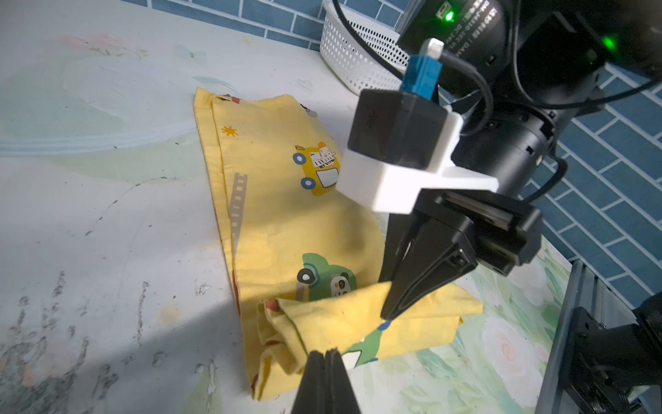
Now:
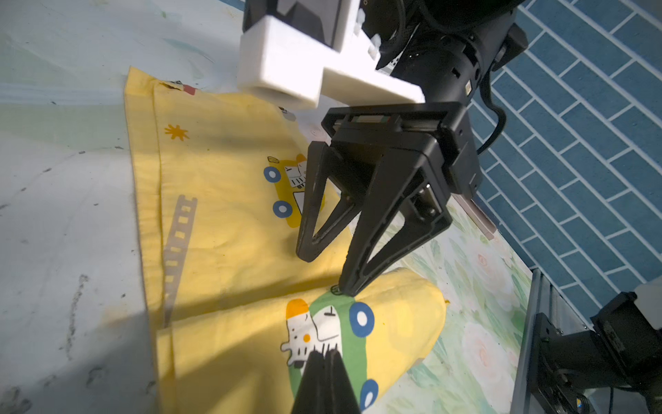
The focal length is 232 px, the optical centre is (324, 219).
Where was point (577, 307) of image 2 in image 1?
[629, 300]
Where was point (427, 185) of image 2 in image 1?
moved
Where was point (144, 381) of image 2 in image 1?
[193, 363]
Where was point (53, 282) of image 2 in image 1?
[125, 287]
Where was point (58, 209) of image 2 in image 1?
[125, 231]
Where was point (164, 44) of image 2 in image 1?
[193, 81]
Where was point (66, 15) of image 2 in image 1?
[119, 72]
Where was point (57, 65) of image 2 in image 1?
[116, 115]
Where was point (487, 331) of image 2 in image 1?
[511, 326]
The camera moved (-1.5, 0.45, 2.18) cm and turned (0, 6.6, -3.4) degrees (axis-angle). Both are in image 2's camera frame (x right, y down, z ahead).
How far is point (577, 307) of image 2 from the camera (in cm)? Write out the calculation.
In image 1: (629, 300)
Lens distortion: small, but non-square pixels can throw off triangulation
Estimated depth ~ 55.2 cm
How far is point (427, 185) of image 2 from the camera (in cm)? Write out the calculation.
In image 1: it moved, so can't triangulate
Estimated depth ~ 11.4 cm
